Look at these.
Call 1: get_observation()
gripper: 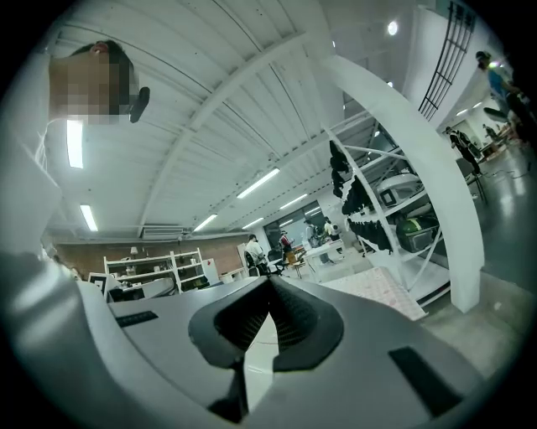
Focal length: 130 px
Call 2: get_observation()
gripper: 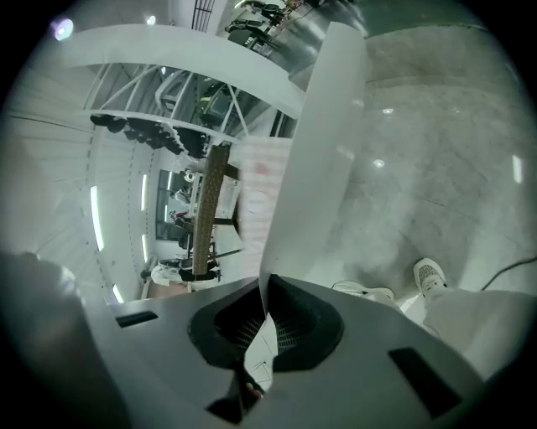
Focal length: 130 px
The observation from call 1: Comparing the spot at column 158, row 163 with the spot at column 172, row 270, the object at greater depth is the spot at column 172, row 270.
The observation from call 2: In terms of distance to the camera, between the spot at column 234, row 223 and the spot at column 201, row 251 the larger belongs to the spot at column 234, row 223.
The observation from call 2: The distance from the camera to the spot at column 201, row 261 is 0.48 m.
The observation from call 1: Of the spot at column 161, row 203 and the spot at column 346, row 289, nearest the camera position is the spot at column 346, row 289.
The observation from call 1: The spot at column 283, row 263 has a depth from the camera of 3.76 m.
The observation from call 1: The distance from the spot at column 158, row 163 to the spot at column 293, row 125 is 2.45 m.
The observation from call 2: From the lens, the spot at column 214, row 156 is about 0.38 m away.
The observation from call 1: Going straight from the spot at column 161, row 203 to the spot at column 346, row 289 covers 3.75 m.
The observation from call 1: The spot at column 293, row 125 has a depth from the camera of 2.00 m.
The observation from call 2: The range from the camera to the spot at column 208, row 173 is 0.39 m.
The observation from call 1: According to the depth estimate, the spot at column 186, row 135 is 1.28 m from the camera.
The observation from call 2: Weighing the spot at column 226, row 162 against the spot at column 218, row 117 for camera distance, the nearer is the spot at column 226, row 162.
